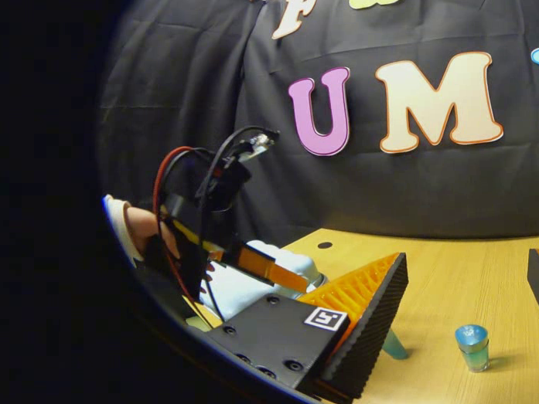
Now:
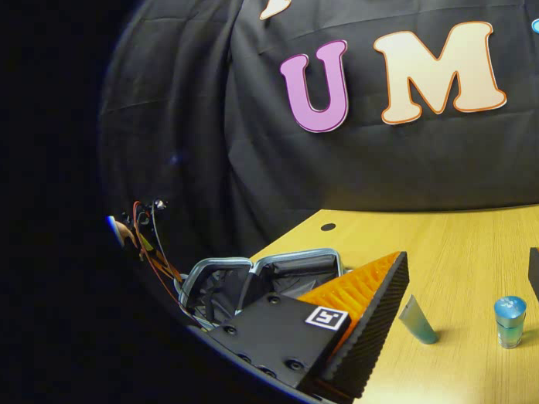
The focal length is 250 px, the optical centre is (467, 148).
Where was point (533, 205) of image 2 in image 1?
[528, 236]
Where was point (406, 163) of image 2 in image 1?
[403, 191]
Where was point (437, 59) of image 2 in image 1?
[435, 90]
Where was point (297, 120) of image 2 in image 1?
[302, 142]
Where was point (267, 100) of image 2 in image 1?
[275, 119]
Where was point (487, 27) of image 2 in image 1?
[486, 57]
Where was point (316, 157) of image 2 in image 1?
[319, 179]
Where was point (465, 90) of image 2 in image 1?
[461, 122]
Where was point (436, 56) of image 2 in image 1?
[435, 87]
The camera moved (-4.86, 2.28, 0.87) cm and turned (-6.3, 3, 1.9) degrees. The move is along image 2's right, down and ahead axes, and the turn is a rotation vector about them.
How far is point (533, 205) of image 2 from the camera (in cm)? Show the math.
Match in image 1: (528, 236)
Lens distortion: too large to triangulate
Depth: about 75.0 cm
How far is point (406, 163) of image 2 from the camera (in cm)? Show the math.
Match in image 1: (403, 191)
Lens distortion: too large to triangulate
Depth: about 71.3 cm
